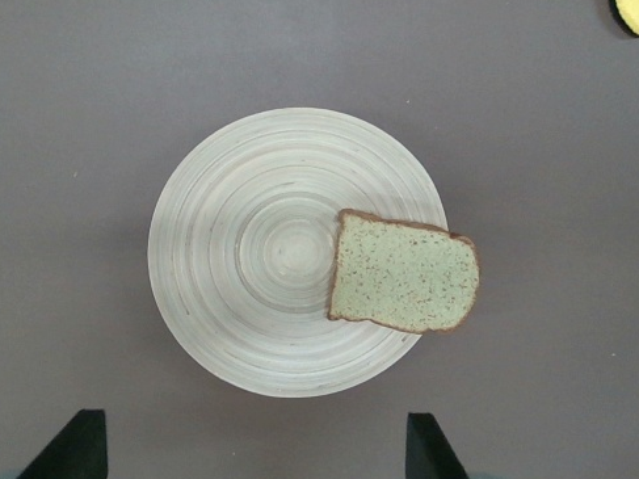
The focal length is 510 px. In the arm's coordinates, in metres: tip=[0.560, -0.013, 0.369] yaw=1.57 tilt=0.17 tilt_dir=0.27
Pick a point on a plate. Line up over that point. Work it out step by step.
Plate: at (248, 208)
Spot straight below the gripper: (264, 203)
Offset right in the picture ≈ -0.016 m
Offset up in the picture ≈ -0.004 m
Picture right, in the arm's axes = (cos(yaw), sin(yaw)) = (cos(1.57), sin(1.57)) = (0.001, 1.000)
Picture up, in the arm's axes = (-sin(yaw), cos(yaw)) = (-1.000, 0.001)
Move = offset right × picture right + offset up × picture up = -0.016 × (0.001, 1.000) + (-0.004) × (-1.000, 0.001) = (0.004, -0.016) m
Goal = tip + move = (0.560, -0.013) + (0.004, -0.016) = (0.564, -0.029) m
Length of the move = √(0.004² + (-0.016)²) = 0.016 m
Lined up to begin with (within 0.02 m)? 0.016 < 0.02, so yes
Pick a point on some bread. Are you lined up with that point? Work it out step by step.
Bread: at (406, 276)
Spot straight below the gripper: (264, 203)
Offset right in the picture ≈ 0.137 m
Offset up in the picture ≈ -0.070 m
Picture right, in the arm's axes = (cos(yaw), sin(yaw)) = (cos(1.57), sin(1.57)) = (0.001, 1.000)
Picture up, in the arm's axes = (-sin(yaw), cos(yaw)) = (-1.000, 0.001)
Move = offset right × picture right + offset up × picture up = 0.137 × (0.001, 1.000) + (-0.070) × (-1.000, 0.001) = (0.070, 0.137) m
Goal = tip + move = (0.560, -0.013) + (0.070, 0.137) = (0.630, 0.124) m
Length of the move = √(0.070² + 0.137²) = 0.154 m
Lined up (within 0.02 m)? 0.154 ≥ 0.02, so no
